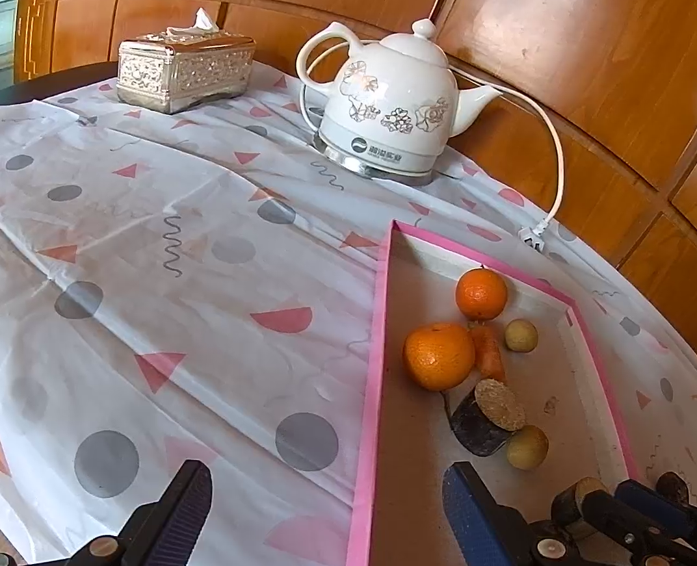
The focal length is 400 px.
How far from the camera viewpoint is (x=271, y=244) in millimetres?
288

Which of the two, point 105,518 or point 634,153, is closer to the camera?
point 105,518

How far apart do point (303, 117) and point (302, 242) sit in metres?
0.303

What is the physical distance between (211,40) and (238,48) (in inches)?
1.84

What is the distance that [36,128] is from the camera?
0.348 m

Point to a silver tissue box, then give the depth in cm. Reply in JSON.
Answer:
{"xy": [186, 73], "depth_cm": 43.5}

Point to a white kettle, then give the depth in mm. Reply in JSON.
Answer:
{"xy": [391, 102], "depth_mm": 394}

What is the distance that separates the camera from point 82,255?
219mm

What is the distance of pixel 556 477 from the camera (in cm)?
20.4

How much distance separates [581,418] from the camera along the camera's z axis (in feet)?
0.834

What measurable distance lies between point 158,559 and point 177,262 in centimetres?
20.8

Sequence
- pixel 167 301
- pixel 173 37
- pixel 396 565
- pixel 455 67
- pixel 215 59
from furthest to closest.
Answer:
1. pixel 455 67
2. pixel 215 59
3. pixel 173 37
4. pixel 167 301
5. pixel 396 565

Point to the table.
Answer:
(4, 102)

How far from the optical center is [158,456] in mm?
145

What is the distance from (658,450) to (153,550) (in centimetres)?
42.9

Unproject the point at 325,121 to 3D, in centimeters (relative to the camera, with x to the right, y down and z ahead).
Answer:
(-2.5, -19.5, 45.1)

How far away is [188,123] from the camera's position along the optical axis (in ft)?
1.396

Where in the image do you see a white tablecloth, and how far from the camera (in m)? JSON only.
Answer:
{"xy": [147, 310], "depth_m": 0.203}

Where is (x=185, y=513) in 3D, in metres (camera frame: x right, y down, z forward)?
(-0.040, 0.055, 0.080)

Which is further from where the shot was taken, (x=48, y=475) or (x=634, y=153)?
(x=634, y=153)

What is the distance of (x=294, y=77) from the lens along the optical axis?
613 mm
